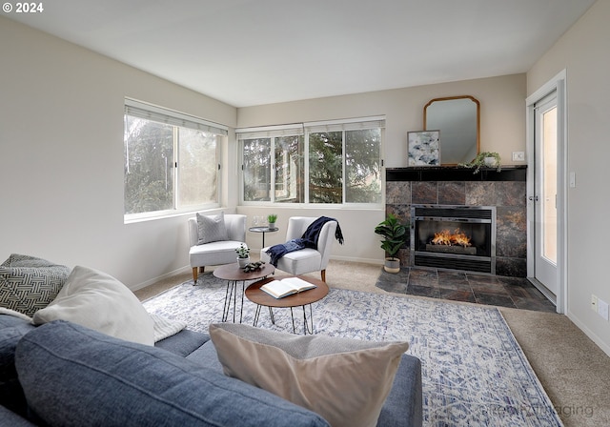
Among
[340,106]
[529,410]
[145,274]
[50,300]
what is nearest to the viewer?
[50,300]

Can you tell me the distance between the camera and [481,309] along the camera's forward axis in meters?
2.95

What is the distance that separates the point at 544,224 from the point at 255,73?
3.78m

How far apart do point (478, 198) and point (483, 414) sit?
3063 mm

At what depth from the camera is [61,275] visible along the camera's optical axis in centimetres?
138

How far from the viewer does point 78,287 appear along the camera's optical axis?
1.21 m

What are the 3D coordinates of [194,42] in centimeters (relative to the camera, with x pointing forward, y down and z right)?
(291, -160, -103)

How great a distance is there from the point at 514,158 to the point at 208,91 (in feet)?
13.8

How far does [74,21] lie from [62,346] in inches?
115

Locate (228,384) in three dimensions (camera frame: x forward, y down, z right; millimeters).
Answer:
(593, 326, -146)

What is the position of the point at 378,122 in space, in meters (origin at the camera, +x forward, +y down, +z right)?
(4.62, -1.35, 1.10)

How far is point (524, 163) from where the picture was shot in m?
3.89

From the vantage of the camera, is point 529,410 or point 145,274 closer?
point 529,410

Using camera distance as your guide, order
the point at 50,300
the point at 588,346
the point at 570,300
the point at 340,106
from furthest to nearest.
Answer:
the point at 340,106
the point at 570,300
the point at 588,346
the point at 50,300

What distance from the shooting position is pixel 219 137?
5.33 metres

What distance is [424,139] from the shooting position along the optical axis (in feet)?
13.9

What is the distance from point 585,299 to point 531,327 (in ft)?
1.50

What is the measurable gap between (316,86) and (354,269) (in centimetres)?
259

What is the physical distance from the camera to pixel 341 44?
3.00 m

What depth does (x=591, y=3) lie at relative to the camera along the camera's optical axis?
2.36 meters

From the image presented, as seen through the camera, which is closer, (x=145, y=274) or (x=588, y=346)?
(x=588, y=346)

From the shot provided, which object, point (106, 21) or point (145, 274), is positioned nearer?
point (106, 21)

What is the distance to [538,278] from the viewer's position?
12.1 feet
